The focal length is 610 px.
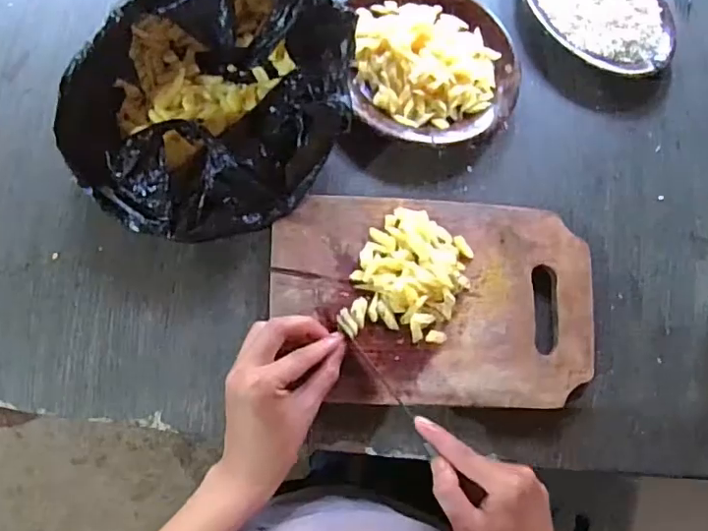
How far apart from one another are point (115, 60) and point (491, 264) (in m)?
0.392

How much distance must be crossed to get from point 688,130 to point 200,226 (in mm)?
539

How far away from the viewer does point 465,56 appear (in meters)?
0.561

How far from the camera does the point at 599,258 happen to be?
55.5cm

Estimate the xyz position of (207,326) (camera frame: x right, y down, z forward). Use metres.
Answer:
(-0.129, 0.053, 0.521)

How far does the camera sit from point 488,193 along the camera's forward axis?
1.841 feet

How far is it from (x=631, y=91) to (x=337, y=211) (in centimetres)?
36.9

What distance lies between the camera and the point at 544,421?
0.525 m

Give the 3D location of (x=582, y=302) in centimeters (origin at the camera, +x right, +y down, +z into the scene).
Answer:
(21.2, 2.8, 53.0)

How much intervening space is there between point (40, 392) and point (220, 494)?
0.696ft

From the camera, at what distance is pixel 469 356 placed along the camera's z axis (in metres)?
0.517

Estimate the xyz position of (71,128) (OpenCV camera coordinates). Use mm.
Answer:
(-245, -130, 489)

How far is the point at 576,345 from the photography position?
0.522 m

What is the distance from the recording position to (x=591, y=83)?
60.4 cm

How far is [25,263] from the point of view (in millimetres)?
526

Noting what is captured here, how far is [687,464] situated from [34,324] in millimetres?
676

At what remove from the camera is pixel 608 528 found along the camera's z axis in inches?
25.51
